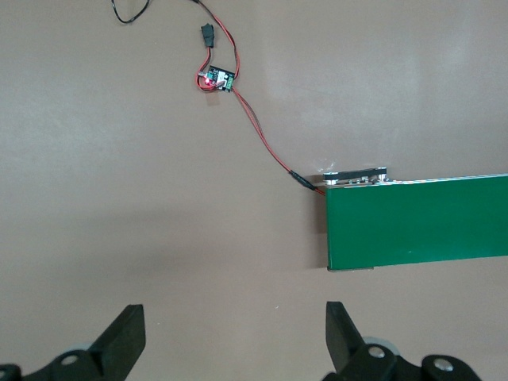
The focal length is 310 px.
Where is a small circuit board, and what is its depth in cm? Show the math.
Location: (221, 78)
Endpoints: (205, 74), (232, 83)
Apparent span = sqrt((232 - 205)^2 + (83 - 74)^2) = 28 px
Real span: about 5.2 cm
Depth = focal length * real span / apparent span = 310 * 5.2 / 28 = 57.6 cm
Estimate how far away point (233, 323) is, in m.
0.642
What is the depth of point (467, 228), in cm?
54.5
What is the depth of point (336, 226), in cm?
54.5
